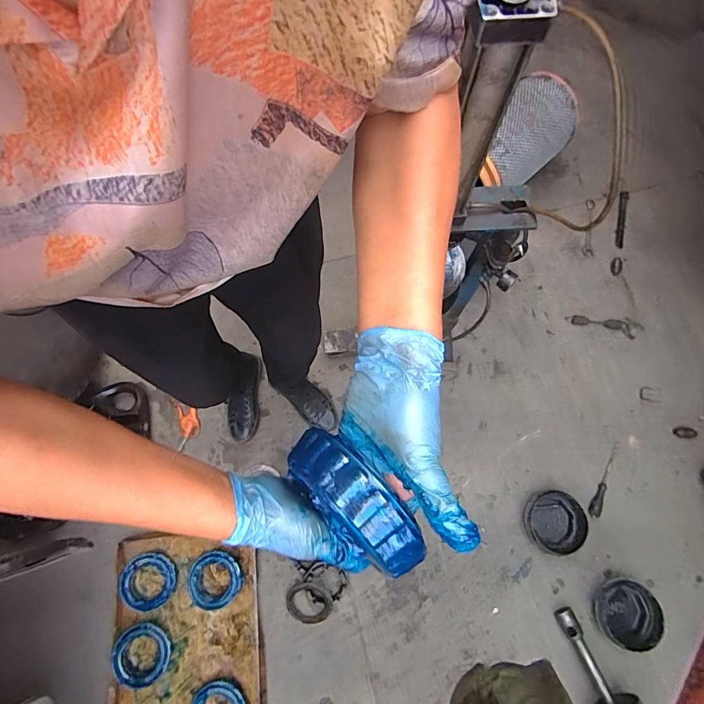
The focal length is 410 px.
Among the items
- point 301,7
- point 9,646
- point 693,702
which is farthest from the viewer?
point 9,646

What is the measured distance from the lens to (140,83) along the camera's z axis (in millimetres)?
165

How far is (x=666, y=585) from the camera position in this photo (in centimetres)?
113.1

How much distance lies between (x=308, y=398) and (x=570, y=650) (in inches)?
37.88

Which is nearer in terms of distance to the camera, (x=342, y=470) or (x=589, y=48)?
(x=342, y=470)

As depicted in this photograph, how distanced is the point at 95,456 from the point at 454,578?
111.8 centimetres

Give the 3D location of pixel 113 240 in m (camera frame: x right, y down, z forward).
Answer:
(-0.124, -0.058, 0.215)

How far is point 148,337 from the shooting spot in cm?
59.4

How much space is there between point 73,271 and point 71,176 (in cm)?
6.1

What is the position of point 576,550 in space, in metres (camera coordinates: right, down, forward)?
(0.613, 0.541, 1.128)

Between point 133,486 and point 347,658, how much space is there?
1.08 metres

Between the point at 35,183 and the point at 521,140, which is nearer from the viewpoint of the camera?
the point at 35,183

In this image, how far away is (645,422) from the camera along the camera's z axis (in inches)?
50.15

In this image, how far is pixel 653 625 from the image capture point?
1.07m

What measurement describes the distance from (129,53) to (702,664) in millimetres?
985

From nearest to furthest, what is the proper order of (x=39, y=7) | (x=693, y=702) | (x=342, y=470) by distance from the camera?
(x=39, y=7), (x=342, y=470), (x=693, y=702)

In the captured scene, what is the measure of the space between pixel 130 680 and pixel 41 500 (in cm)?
110.1

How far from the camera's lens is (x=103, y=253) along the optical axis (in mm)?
221

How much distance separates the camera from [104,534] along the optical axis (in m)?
1.31

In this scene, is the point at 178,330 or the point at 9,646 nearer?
the point at 178,330

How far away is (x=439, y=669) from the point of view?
3.520 feet

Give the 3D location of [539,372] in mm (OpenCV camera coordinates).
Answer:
(594, 64, 1315)

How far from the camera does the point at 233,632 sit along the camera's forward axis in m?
1.10
